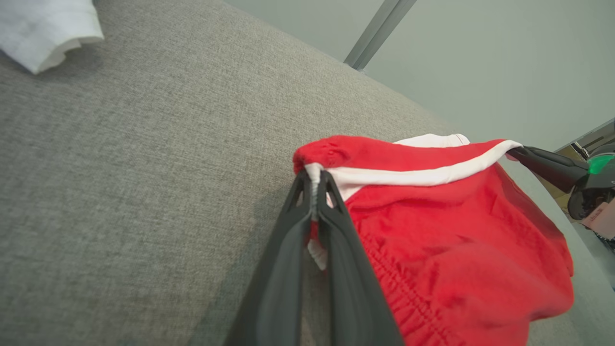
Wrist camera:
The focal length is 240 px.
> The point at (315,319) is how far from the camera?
10.5 centimetres
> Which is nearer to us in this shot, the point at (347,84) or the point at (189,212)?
The point at (189,212)
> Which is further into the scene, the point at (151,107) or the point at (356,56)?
The point at (356,56)
